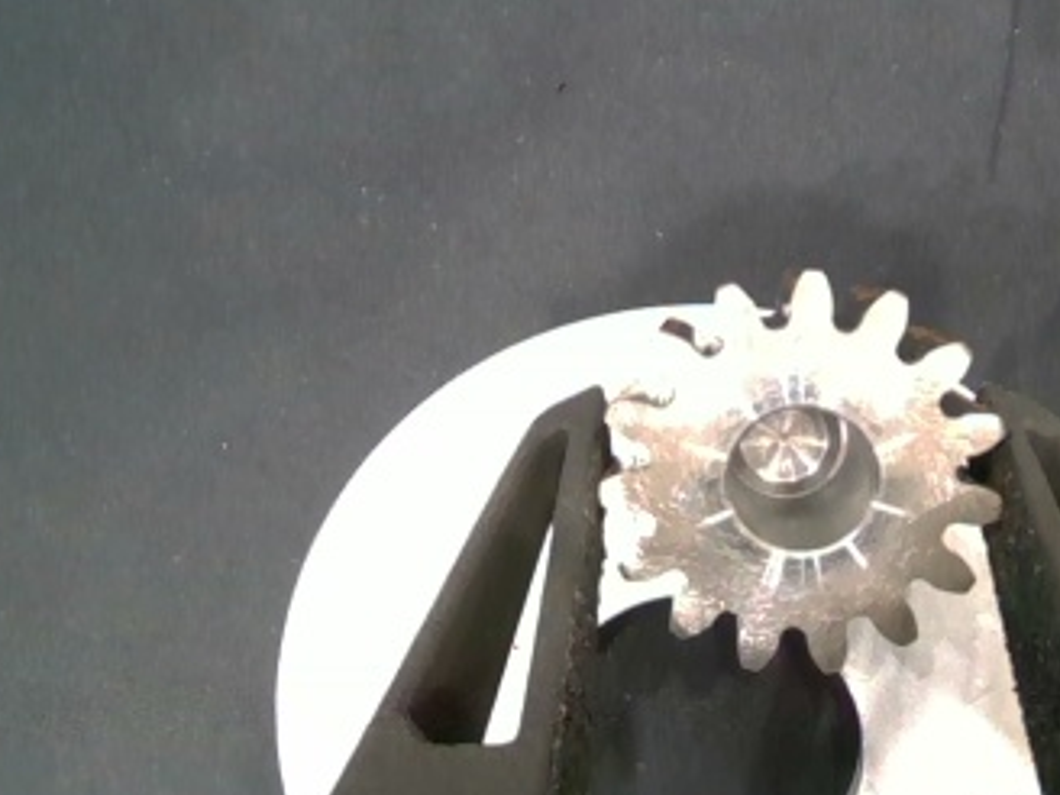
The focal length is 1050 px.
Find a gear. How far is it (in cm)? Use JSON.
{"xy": [786, 496], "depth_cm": 11.1}
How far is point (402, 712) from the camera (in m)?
0.08
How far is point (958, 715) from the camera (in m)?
0.16
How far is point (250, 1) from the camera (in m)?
0.16
